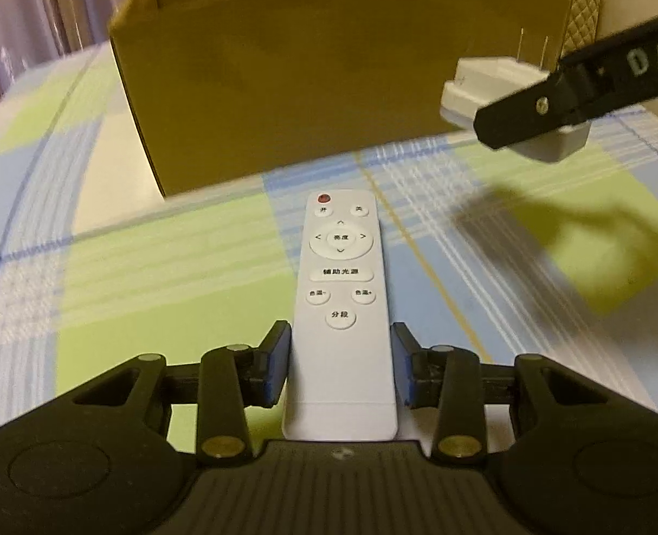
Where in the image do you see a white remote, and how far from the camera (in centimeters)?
[341,279], 17.2 centimeters

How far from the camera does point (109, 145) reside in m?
0.32

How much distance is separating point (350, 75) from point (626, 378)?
24.4 cm

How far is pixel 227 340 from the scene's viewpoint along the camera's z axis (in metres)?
0.20

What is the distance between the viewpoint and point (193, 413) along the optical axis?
6.66 inches

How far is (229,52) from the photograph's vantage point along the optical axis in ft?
0.66

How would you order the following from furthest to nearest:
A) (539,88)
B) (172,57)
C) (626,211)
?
(626,211) > (172,57) > (539,88)

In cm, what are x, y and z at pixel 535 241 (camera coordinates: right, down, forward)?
(13.1, -1.5, 23.3)

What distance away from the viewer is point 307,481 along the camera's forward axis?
5.6 cm

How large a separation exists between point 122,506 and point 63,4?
1.49 m

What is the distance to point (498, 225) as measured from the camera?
24.3cm

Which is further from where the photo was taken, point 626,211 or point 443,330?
point 626,211

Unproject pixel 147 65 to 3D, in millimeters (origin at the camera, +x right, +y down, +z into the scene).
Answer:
(-102, -110, 188)

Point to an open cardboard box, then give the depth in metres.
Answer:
(298,78), 0.228 metres

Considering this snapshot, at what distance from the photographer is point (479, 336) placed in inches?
7.65

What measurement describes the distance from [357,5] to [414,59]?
0.06m

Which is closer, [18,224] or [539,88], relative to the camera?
[539,88]

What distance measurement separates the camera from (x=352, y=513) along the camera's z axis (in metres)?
0.05

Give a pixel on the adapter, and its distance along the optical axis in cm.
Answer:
(493, 78), 14.7 cm

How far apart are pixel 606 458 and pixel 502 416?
119 mm
